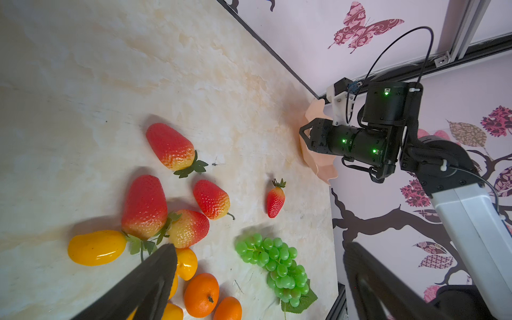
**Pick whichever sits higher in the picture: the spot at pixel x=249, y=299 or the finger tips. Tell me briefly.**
The finger tips are higher in the picture.

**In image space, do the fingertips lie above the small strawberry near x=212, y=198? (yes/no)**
No.

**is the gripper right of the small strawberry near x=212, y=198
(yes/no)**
yes

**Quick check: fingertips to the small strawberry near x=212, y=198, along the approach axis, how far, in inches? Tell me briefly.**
Something like 5.0 inches.

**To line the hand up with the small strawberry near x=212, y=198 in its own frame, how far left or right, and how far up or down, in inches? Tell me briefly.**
Move 2.4 inches to the left and 2.8 inches down.

